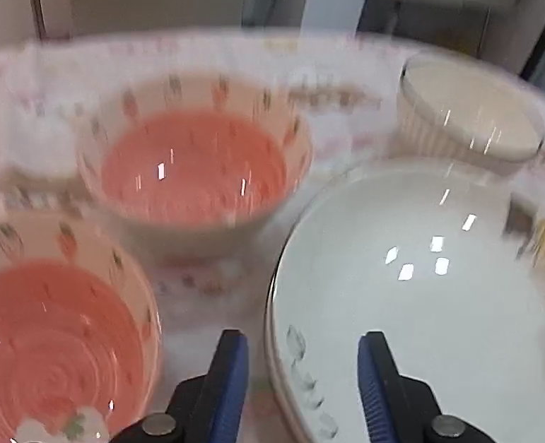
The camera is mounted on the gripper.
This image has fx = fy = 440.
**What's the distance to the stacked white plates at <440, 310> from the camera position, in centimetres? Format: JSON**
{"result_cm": 22.8}

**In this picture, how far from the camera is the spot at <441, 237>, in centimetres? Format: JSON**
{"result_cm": 25.0}

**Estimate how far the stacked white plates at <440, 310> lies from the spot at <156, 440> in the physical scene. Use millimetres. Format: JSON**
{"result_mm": 194}

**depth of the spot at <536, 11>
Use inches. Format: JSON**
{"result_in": 64.0}

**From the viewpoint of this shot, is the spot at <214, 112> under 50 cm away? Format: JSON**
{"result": true}

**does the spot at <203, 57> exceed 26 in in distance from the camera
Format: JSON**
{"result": false}

